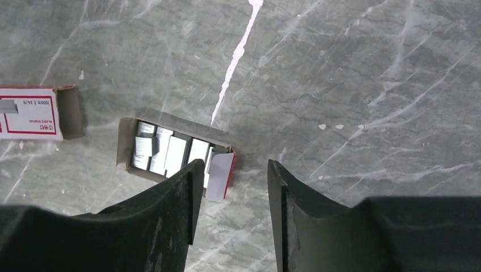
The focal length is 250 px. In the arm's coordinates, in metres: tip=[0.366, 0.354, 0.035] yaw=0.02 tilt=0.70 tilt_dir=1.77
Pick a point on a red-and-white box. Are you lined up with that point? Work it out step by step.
Red-and-white box: pixel (41, 115)
Where the gripper would land if lowered straight down: (242, 154)
Offset right in the picture ~ -0.138 m
Offset up in the picture ~ 0.027 m
Picture right, in the arm's axes = (cos(yaw), sin(yaw)) = (cos(0.02), sin(0.02)) = (1.000, 0.020)
Picture up, in the arm's axes = (-sin(yaw), cos(yaw)) = (-0.020, 1.000)
Move = offset right * picture right + offset up * picture up = -0.138 * (1.000, 0.020) + 0.027 * (-0.020, 1.000) = (-0.139, 0.024) m
Target = tip + move = (0.366, 0.354) + (-0.139, 0.024) = (0.227, 0.378) m
Length of the move = sqrt((-0.139)**2 + 0.024**2) = 0.141 m
Lined up (within 0.02 m)? 0.141 >= 0.02, so no
